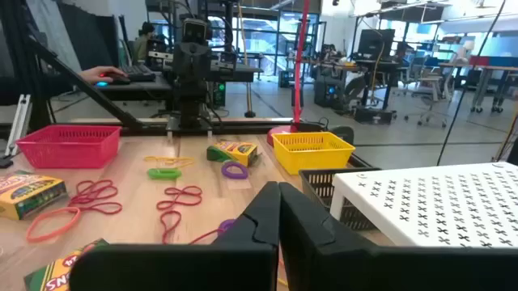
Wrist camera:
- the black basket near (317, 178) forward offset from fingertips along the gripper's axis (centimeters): 30.4
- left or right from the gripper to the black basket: right
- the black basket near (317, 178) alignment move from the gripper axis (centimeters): 9.2 to the right, 15.0 down
